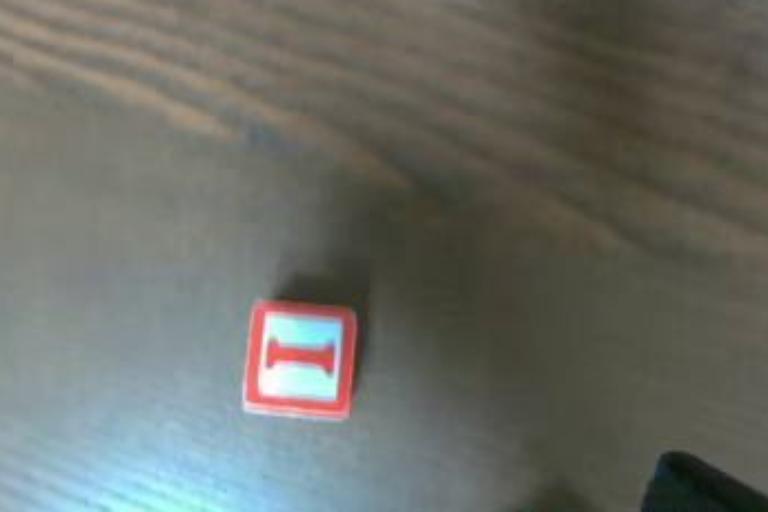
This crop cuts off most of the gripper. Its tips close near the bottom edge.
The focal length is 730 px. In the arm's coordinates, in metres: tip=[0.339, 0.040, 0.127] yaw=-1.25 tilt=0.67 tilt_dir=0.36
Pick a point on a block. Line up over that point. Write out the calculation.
Block: pixel (301, 332)
Where the gripper would land: (314, 428)
Error right in the image ≈ -0.003 m
Error up in the image ≈ 0.028 m
Image right, in the arm's axes = (cos(yaw), sin(yaw)) = (cos(-1.25), sin(-1.25)) = (0.315, -0.949)
Image up, in the arm's axes = (-sin(yaw), cos(yaw)) = (0.949, 0.315)
Move = error right * image right + error up * image up = -0.003 * (0.315, -0.949) + 0.028 * (0.949, 0.315) = (0.026, 0.012) m
Goal = tip + move = (0.339, 0.040) + (0.026, 0.012) = (0.365, 0.052) m
Length of the move = sqrt(0.026^2 + 0.012^2) = 0.029 m
Lined up before the move (within 0.02 m)? 0.029 >= 0.02, so no
